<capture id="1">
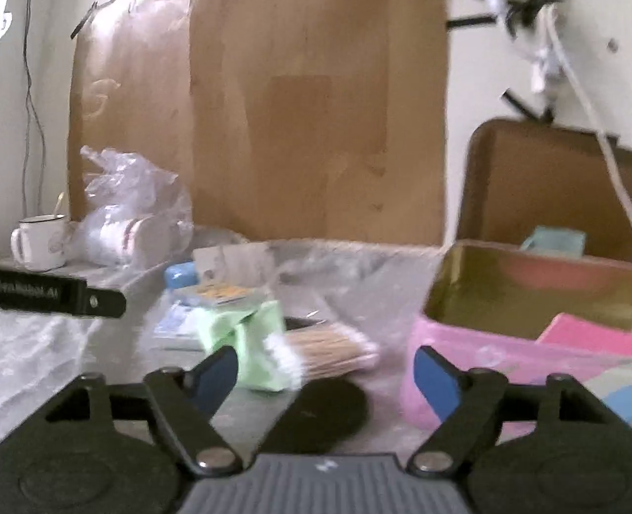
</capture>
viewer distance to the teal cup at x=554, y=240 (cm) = 43.2
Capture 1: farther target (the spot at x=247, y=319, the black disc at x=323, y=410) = spot at x=247, y=319
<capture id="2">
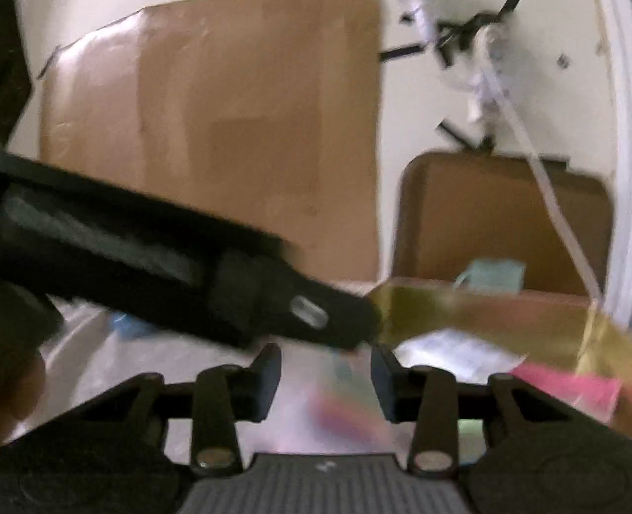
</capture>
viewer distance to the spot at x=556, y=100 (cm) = 45.0
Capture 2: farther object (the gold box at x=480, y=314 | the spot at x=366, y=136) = spot at x=366, y=136
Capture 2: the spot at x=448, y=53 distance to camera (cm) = 46.8
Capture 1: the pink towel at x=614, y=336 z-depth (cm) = 28.8
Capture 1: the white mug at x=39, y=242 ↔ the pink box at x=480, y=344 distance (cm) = 61.0
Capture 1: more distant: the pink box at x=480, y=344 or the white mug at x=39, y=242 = white mug
